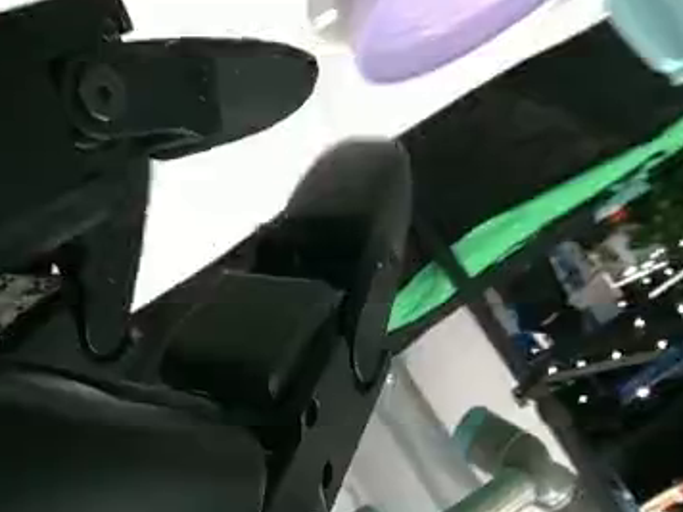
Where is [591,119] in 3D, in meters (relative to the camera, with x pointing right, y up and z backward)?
(0.303, 0.167, -0.946)

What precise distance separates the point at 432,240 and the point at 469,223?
62 millimetres

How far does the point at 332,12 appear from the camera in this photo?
0.326m

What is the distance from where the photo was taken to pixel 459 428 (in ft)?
5.403

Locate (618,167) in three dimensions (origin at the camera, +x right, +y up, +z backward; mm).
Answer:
(355, 114, -1002)

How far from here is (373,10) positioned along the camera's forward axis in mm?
290

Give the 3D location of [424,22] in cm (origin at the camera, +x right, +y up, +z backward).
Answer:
(4.1, 11.7, -37.8)

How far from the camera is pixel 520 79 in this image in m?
0.958

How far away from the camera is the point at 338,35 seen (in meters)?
0.352

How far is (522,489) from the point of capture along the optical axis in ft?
4.848

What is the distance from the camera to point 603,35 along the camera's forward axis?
96.1 centimetres

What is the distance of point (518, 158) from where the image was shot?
943mm

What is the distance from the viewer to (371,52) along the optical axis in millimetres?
341
